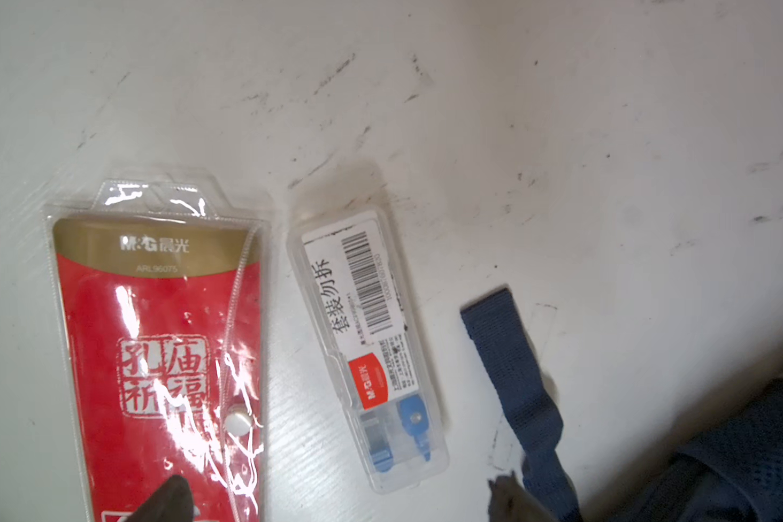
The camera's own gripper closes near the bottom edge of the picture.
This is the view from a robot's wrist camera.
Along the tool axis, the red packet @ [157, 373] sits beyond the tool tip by 6.4cm.
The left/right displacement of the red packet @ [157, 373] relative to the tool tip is 7.9cm left.
